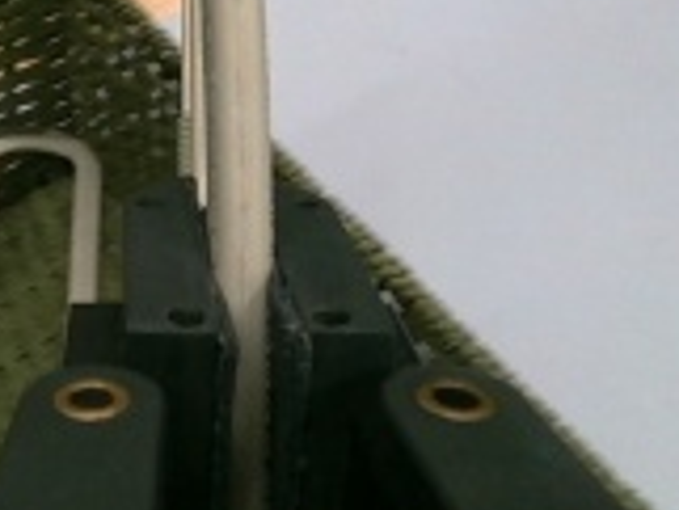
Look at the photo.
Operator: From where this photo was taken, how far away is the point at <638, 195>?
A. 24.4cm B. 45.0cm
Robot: B. 45.0cm
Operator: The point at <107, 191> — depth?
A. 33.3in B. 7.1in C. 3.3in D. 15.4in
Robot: D. 15.4in
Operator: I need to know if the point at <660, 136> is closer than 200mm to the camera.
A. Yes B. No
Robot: B. No
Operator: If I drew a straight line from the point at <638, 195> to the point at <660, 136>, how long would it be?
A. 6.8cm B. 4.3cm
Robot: B. 4.3cm
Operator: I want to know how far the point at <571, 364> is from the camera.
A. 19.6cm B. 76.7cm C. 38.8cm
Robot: C. 38.8cm
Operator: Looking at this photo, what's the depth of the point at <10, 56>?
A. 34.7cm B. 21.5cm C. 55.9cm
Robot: A. 34.7cm
